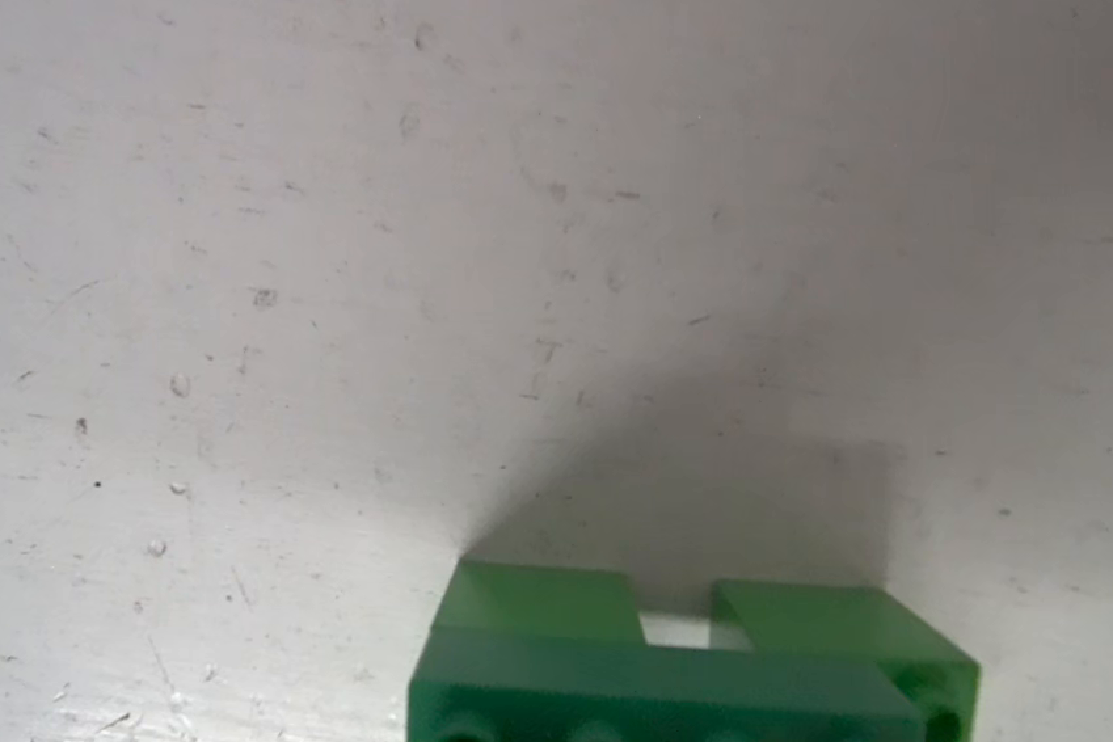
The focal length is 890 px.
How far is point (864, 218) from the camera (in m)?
0.15
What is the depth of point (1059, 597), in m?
0.16
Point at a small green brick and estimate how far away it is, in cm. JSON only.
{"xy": [513, 598], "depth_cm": 14.8}
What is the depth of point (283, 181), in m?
0.15
